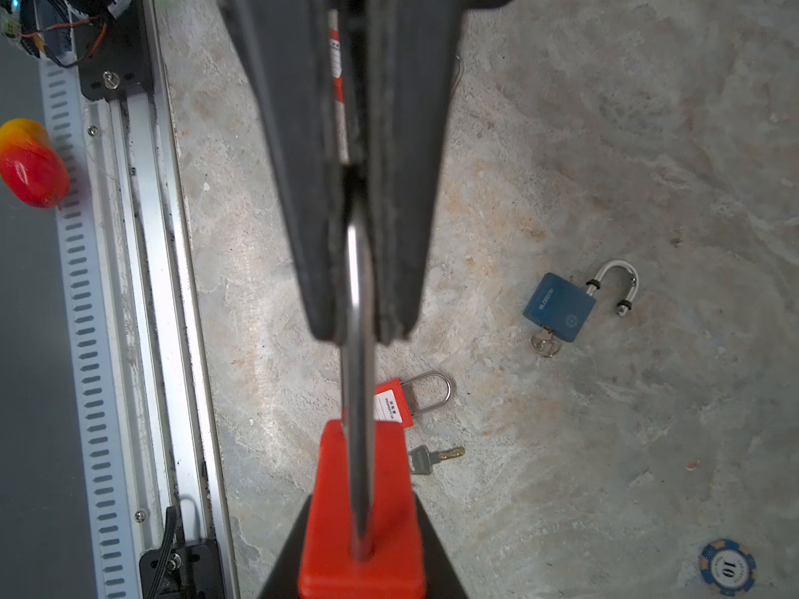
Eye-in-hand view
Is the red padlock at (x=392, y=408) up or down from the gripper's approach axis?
Move down.
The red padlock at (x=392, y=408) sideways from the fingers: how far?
I'd say 3.6 cm right.
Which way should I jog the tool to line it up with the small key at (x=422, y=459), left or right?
Right for the small key at (x=422, y=459).
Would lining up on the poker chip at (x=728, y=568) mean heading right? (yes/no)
Yes
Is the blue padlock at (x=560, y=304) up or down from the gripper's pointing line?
Go down.
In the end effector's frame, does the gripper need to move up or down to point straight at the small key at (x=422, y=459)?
For pointing at the small key at (x=422, y=459), the required vertical shift in gripper coordinates is down.
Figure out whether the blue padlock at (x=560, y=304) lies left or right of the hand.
Looks like right.
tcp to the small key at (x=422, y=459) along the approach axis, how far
15.6 cm along the approach axis.
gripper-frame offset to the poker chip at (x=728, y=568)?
Shift 30.9 cm right, 20.4 cm down and 9.7 cm forward.
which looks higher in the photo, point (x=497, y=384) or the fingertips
Point (x=497, y=384) is higher in the photo.
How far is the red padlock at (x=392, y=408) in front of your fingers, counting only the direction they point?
About 16.3 cm, forward only.
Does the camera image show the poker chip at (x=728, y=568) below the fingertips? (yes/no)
Yes.
